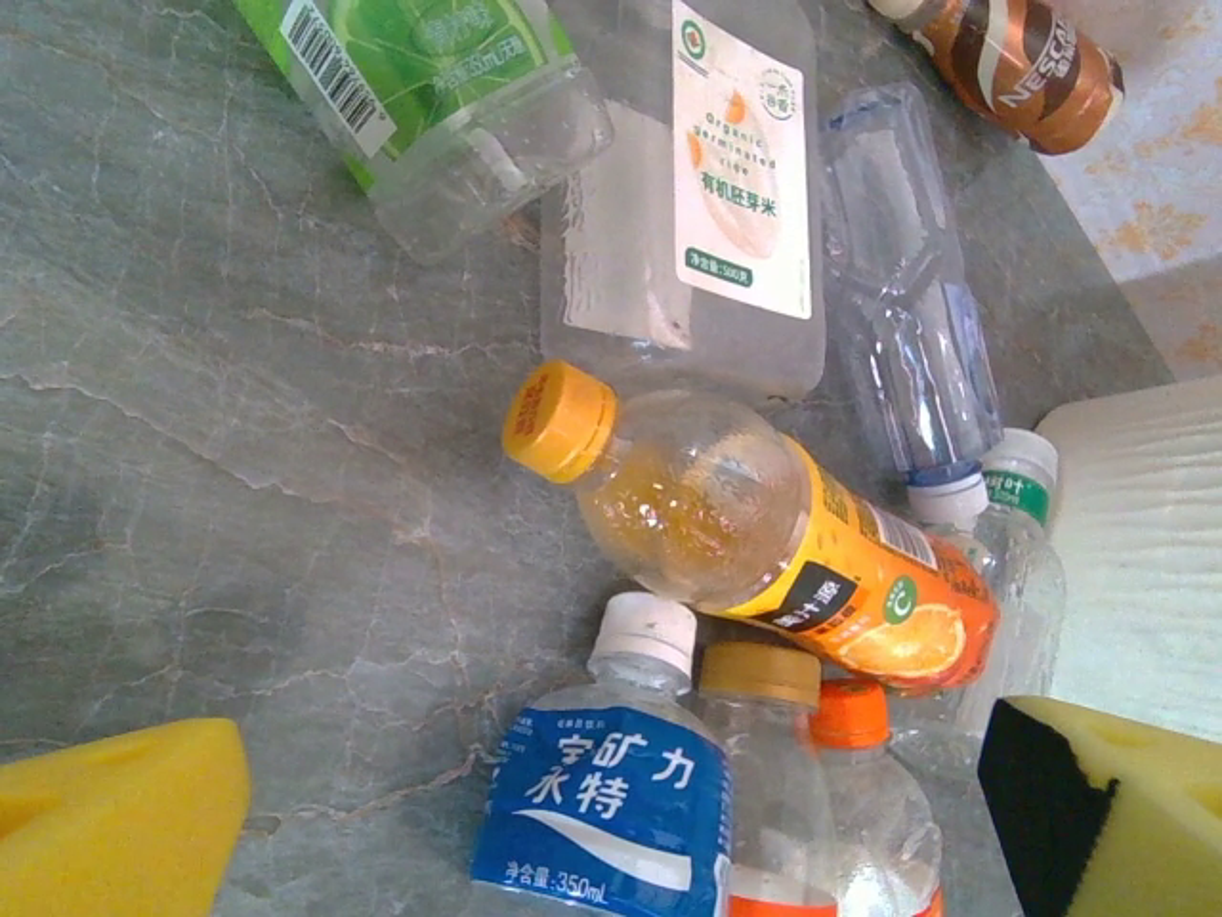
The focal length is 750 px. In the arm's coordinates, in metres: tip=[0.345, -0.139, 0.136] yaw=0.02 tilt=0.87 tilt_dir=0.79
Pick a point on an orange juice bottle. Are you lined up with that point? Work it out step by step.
Orange juice bottle: at (707, 505)
Going straight down, the gripper lands at: (298, 642)
Error right in the picture ~ 0.092 m
Error up in the picture ~ 0.034 m
Picture right, in the arm's axes = (cos(yaw), sin(yaw)) = (cos(0.02), sin(0.02)) = (1.000, 0.020)
Picture up, in the arm's axes = (-sin(yaw), cos(yaw)) = (-0.020, 1.000)
Move = error right * picture right + error up * picture up = 0.092 * (1.000, 0.020) + 0.034 * (-0.020, 1.000) = (0.091, 0.036) m
Goal = tip + move = (0.345, -0.139) + (0.091, 0.036) = (0.436, -0.103) m
Length of the move = sqrt(0.091**2 + 0.036**2) = 0.098 m
Lined up (within 0.02 m)? 0.098 >= 0.02, so no
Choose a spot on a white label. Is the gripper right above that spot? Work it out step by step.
White label: at (739, 113)
Going straight down, the gripper lands at: (298, 642)
Error right in the picture ~ 0.111 m
Error up in the picture ~ 0.156 m
Picture right, in the arm's axes = (cos(yaw), sin(yaw)) = (cos(0.02), sin(0.02)) = (1.000, 0.020)
Picture up, in the arm's axes = (-sin(yaw), cos(yaw)) = (-0.020, 1.000)
Move = error right * picture right + error up * picture up = 0.111 * (1.000, 0.020) + 0.156 * (-0.020, 1.000) = (0.108, 0.158) m
Goal = tip + move = (0.345, -0.139) + (0.108, 0.158) = (0.453, 0.019) m
Length of the move = sqrt(0.108**2 + 0.158**2) = 0.191 m
Lined up (within 0.02 m)? 0.191 >= 0.02, so no
